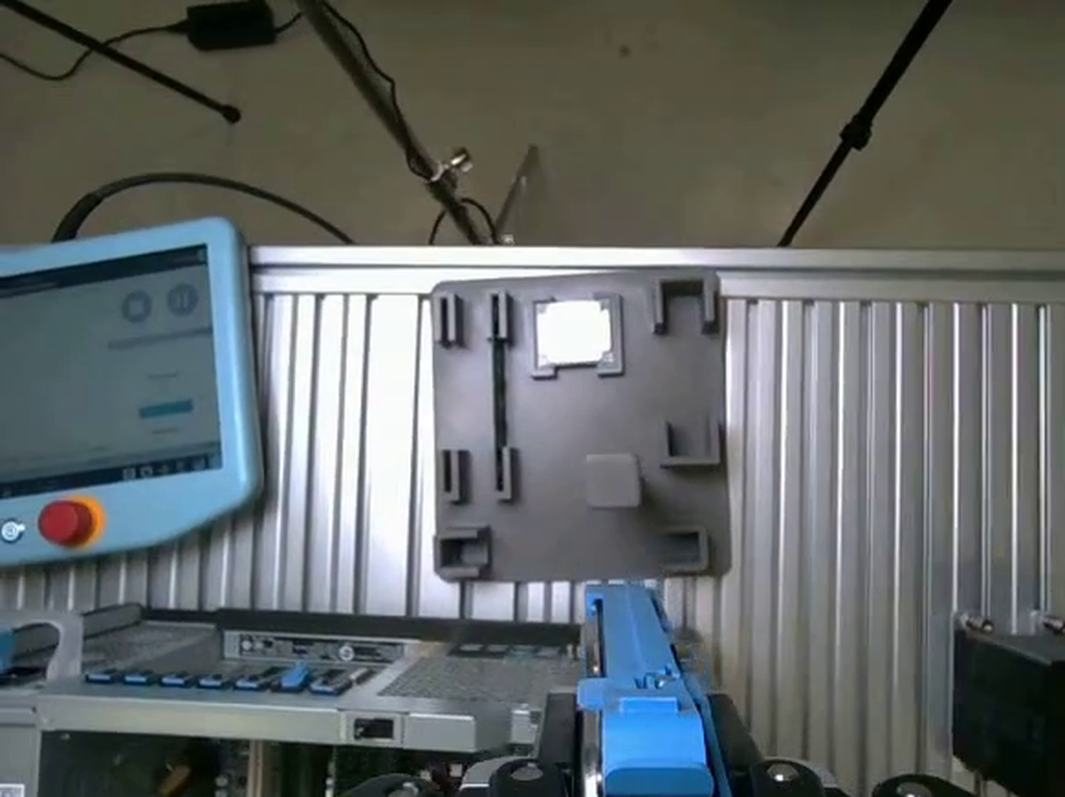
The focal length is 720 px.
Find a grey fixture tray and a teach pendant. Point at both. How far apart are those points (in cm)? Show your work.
Grey fixture tray: at (578, 431), depth ≈ 51.2 cm
Teach pendant: at (110, 376), depth ≈ 50.7 cm
Offset across the image ≈ 33.4 cm
Depth offset = 51.2 - 50.7 = 0.5 cm
Straight-line distance = √(offset across the image² + depth offset²) = √(33.4² + 0.5²) = 33.4 cm
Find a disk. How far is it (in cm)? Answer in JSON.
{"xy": [642, 724], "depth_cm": 10.4}
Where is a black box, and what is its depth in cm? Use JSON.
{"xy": [1054, 717], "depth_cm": 39.1}
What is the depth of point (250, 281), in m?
0.539
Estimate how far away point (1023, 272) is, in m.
0.505
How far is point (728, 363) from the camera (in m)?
0.515
